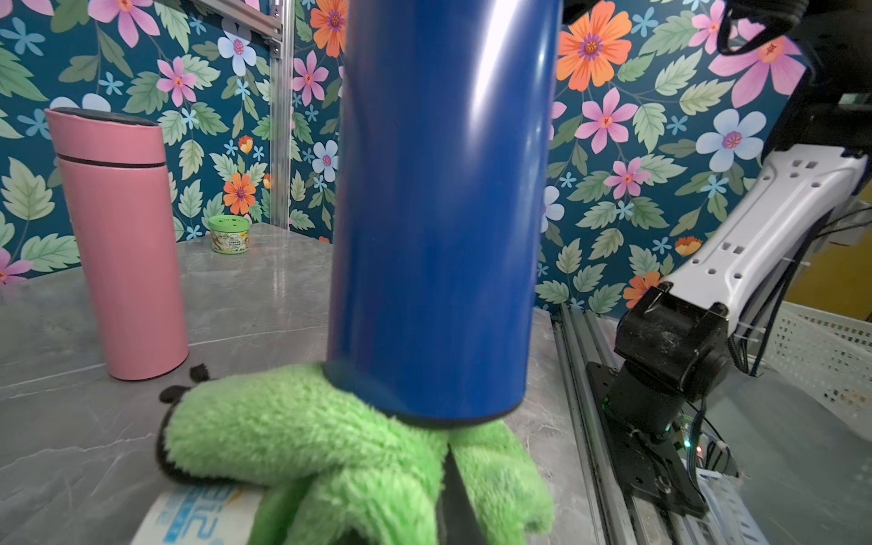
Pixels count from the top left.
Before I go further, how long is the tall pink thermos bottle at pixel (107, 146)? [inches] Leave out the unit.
8.7
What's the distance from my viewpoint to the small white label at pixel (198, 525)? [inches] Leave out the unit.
2.8
